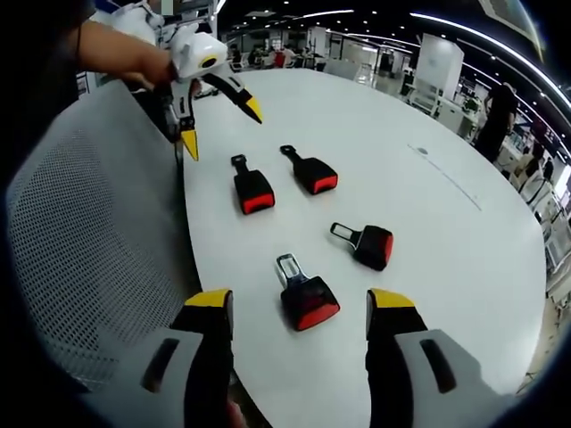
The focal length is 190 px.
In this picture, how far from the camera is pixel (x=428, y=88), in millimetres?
2486 mm.

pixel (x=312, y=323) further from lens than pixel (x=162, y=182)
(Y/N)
N.

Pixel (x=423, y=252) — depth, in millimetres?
246 mm.

